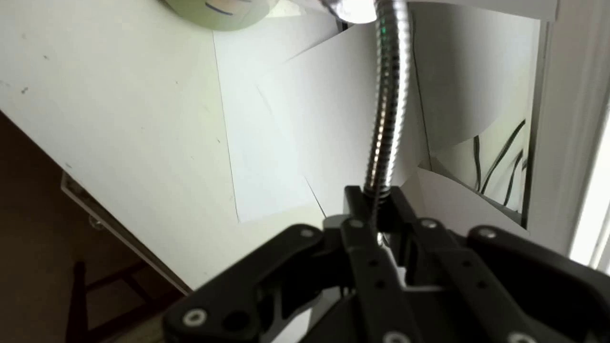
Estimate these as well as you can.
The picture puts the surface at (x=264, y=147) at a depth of 48.0 centimetres.
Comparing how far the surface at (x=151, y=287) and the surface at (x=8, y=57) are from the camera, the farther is the surface at (x=151, y=287).
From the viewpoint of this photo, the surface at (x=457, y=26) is 51.3 centimetres away.
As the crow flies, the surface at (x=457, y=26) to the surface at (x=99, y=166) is 51.3 centimetres.
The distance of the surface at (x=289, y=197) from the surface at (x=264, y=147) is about 10.3 centimetres.
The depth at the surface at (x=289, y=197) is 54.4 centimetres.
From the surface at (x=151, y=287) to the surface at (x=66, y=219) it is 43.0 centimetres.
